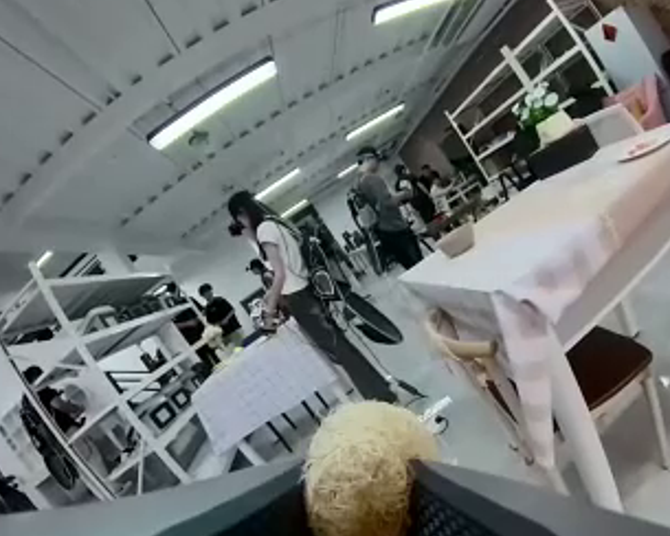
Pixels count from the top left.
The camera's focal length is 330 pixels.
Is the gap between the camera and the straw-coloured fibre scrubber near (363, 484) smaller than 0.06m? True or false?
False.

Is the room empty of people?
No, several people are in the room.

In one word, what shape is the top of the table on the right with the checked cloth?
Rectangular

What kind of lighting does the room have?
Bright strip lights on the ceiling

